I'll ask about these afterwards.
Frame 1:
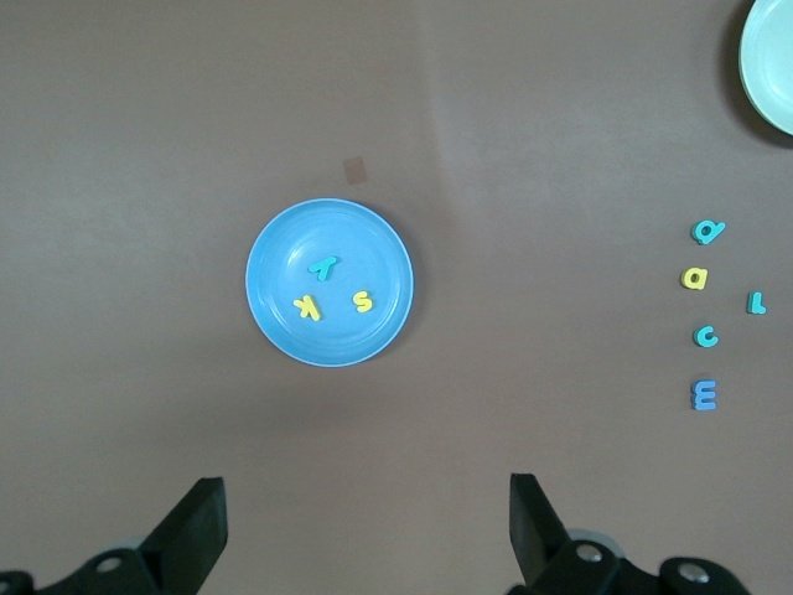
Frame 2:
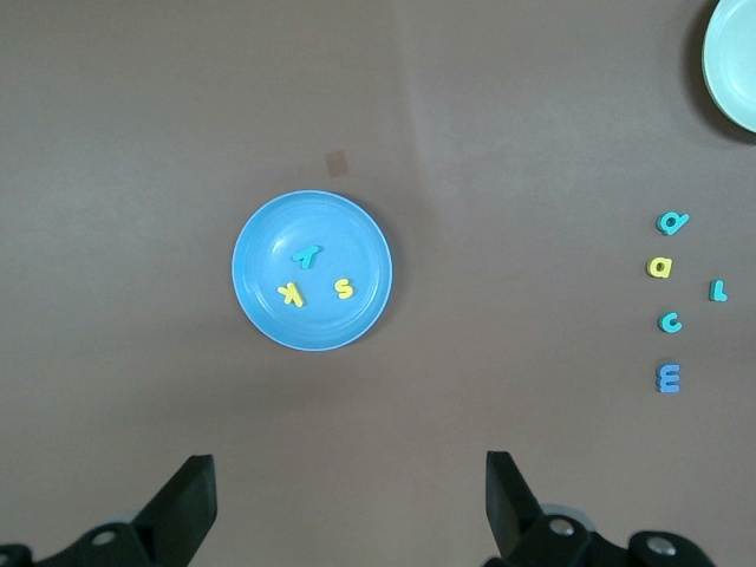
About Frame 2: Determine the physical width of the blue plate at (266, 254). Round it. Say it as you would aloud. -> twenty centimetres
